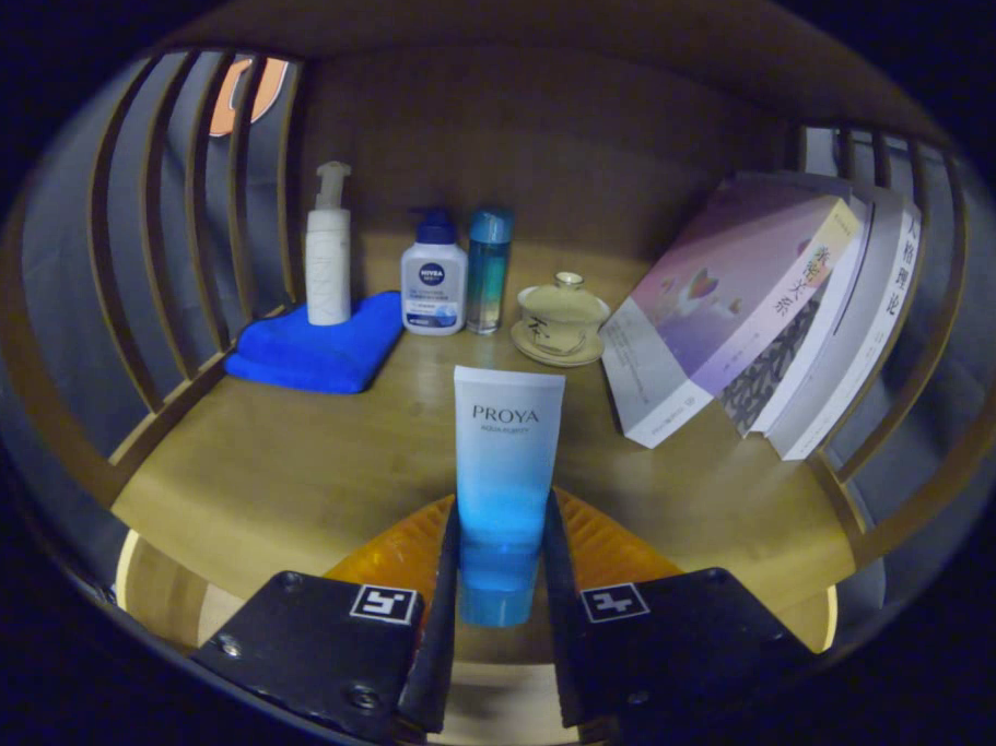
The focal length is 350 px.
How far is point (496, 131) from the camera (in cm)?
25.8
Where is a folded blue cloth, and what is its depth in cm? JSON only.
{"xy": [318, 351], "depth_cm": 25.0}
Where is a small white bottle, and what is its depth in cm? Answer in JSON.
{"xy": [433, 285], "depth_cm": 30.5}
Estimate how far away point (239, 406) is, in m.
0.209
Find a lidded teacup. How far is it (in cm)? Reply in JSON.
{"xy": [561, 316], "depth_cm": 27.8}
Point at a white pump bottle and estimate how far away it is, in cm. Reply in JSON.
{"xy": [328, 246], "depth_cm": 27.9}
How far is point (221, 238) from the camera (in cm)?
20.5
